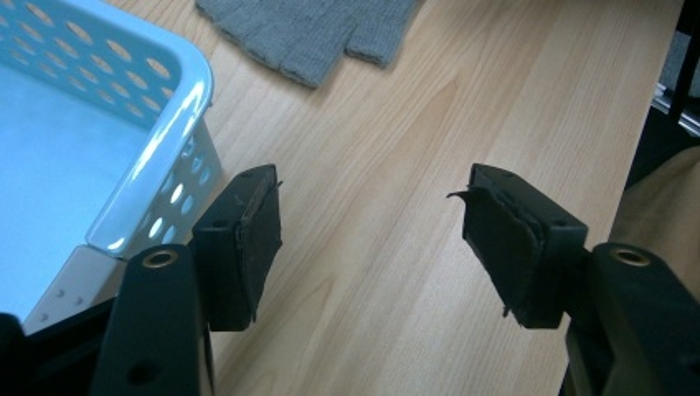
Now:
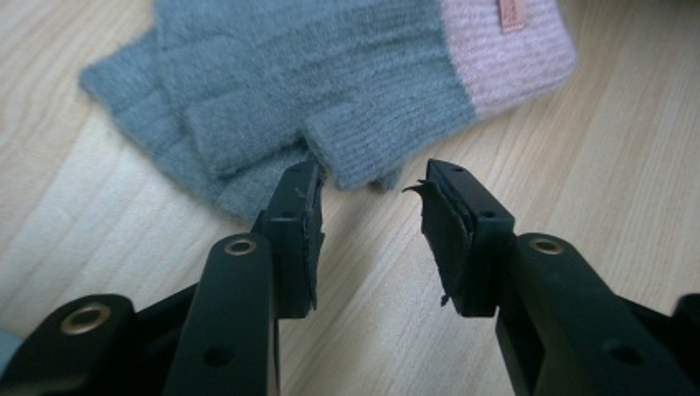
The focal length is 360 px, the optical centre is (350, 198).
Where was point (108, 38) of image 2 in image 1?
out of view
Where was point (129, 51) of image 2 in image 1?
out of view
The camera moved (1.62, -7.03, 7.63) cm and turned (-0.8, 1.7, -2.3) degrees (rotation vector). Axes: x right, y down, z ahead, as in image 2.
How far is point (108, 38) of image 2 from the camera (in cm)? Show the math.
Match in image 1: out of view, so can't triangulate
Depth by eye ≈ 14.0 cm
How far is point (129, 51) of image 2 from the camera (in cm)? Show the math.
Match in image 1: out of view, so can't triangulate
Depth by eye ≈ 13.4 cm
